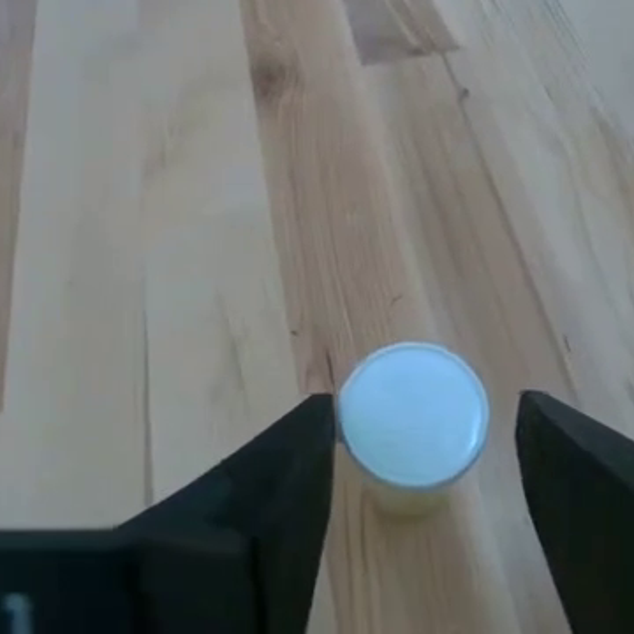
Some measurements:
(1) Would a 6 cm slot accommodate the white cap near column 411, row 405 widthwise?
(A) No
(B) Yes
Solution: (B)
